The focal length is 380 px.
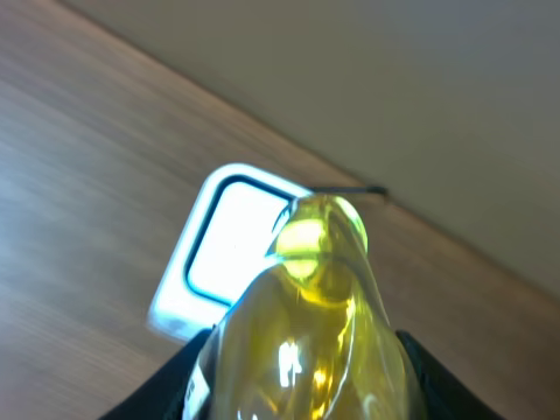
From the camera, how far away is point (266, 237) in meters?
0.255

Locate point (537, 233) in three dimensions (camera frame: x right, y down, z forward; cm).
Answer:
(23.7, 2.2, 33.0)

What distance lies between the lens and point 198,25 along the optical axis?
12.61 inches

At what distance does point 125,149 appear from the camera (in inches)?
13.22

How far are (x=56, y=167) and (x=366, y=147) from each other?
263mm

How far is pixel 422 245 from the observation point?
1.246 ft

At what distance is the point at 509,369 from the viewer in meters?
0.354

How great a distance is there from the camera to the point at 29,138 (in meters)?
0.319

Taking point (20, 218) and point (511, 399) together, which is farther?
point (511, 399)

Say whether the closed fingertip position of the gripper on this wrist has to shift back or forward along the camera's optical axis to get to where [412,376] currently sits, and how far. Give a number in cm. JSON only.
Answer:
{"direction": "back", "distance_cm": 2.2}

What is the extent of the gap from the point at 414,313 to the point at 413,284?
0.028 m

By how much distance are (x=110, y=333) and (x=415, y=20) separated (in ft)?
0.980

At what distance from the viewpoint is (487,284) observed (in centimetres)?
38.3

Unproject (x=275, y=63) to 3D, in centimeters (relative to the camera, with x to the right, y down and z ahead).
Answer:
(-0.3, -12.2, 31.5)

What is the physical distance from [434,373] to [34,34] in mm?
424

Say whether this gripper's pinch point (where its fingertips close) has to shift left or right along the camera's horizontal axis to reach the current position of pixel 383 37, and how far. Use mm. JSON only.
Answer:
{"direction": "right", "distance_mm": 64}

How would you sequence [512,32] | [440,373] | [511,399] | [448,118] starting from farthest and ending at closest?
[511,399] > [448,118] > [512,32] > [440,373]

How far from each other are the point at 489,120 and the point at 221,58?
0.228 metres

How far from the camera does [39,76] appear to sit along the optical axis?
0.341 meters

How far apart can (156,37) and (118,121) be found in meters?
0.088

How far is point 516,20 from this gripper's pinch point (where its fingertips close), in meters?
0.219

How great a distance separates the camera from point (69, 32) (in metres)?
0.364

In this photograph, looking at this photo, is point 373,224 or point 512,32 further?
point 373,224

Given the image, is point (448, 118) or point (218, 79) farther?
point (218, 79)

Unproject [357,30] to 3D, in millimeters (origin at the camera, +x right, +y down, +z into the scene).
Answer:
(54, -123, 256)

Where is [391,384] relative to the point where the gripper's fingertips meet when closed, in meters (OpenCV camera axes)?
(0.018, 0.004, -0.013)

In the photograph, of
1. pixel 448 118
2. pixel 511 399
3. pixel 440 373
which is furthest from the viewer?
pixel 511 399
